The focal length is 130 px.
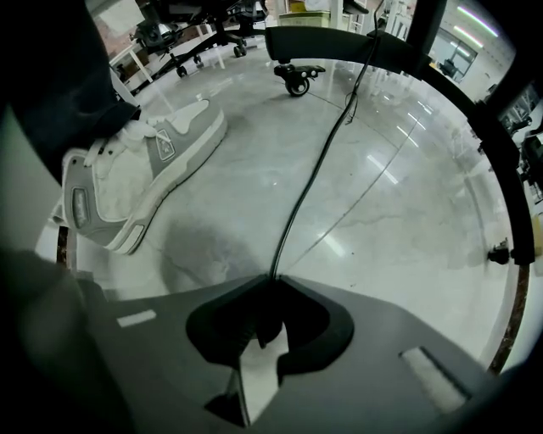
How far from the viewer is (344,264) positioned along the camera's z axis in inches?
3.96

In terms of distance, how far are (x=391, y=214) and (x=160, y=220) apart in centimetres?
26.7

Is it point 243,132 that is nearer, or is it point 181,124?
point 181,124

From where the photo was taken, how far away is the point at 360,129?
140 millimetres

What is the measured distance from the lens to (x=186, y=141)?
11.1cm

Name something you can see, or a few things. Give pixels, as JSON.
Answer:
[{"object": "black cable", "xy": [321, 158]}]

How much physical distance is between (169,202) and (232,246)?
107 mm

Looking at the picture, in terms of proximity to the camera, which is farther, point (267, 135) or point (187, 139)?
point (267, 135)

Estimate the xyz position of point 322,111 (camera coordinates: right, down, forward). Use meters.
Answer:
(0.073, -0.155, 0.156)

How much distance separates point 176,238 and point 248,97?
0.263m

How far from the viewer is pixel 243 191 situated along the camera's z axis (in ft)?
0.423

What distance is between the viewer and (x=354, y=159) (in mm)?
127

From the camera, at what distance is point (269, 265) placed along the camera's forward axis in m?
0.107

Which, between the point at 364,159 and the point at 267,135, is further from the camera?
the point at 267,135

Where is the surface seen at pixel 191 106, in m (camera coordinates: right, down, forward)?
(-0.096, -0.124, 0.106)

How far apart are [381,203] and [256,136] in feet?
0.547

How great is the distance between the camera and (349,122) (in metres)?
0.145

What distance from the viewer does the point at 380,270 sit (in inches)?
3.68
